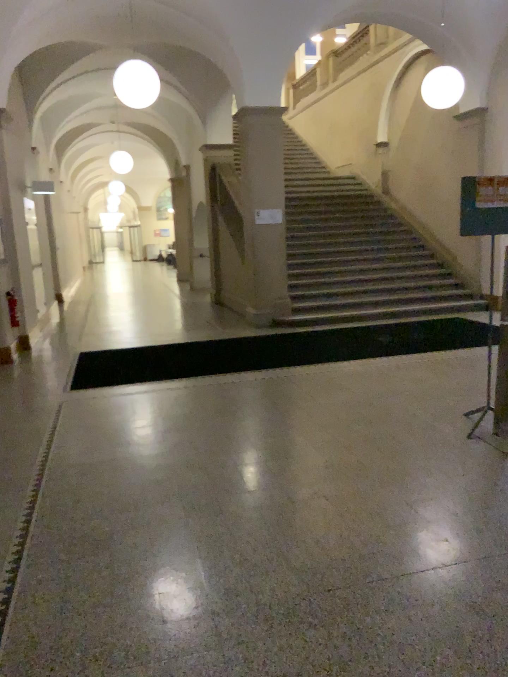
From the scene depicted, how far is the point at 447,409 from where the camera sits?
14.8 ft

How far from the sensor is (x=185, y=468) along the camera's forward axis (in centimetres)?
368

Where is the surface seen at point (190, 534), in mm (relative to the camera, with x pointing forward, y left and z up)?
(2875, 318, -1035)

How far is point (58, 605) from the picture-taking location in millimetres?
2363

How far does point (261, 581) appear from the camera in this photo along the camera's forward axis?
2.46m

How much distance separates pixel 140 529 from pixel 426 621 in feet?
4.84

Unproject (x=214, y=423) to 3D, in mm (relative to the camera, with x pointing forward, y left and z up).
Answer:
(4496, 307, -734)

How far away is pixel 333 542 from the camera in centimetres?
275

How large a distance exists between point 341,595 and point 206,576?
0.60m

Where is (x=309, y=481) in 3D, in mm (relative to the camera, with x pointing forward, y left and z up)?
(3414, -343, -909)

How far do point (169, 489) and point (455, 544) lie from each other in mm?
1627

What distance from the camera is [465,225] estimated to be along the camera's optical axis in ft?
12.7

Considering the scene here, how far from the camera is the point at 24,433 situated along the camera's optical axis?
4430mm

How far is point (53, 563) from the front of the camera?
8.79 ft

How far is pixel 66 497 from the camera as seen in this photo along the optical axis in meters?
3.35

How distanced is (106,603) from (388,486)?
1.70 meters

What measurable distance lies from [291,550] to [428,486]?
102 centimetres
